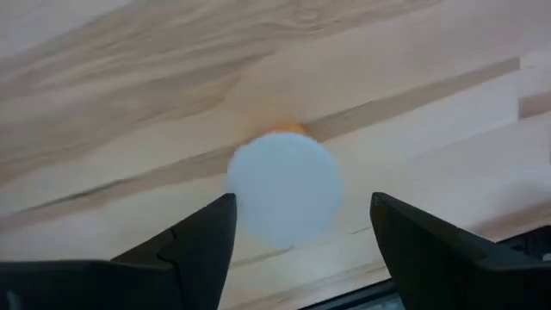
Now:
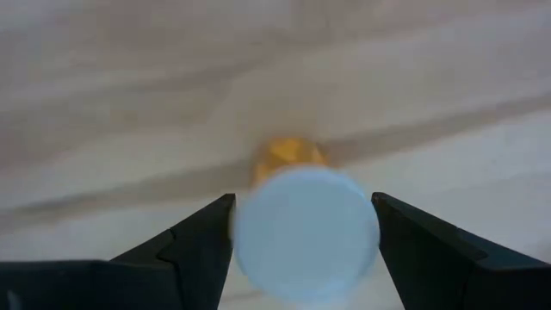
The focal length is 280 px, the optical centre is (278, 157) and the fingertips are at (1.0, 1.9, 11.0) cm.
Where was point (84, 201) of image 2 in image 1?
[119, 186]
